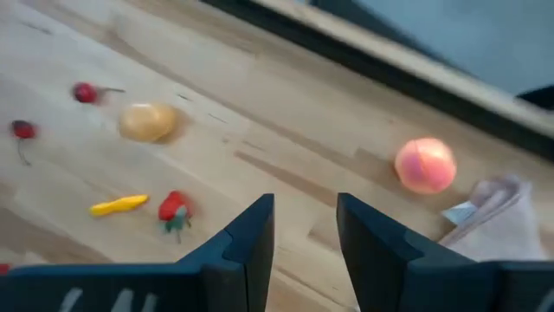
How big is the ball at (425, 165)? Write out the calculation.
Physical span: about 5.3 cm
Edges: (425, 138), (425, 193)
Span in the image = 193 - 138 = 55 px
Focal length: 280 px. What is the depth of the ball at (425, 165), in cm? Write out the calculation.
Depth = focal length * physical span / span in the image = 280 * 5.3 / 55 = 27.0 cm
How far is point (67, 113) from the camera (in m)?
0.343
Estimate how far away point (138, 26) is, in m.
0.336
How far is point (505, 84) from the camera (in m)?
0.284
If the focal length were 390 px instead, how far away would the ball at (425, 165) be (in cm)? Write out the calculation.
Depth = focal length * physical span / span in the image = 390 * 5.3 / 55 = 37.6 cm
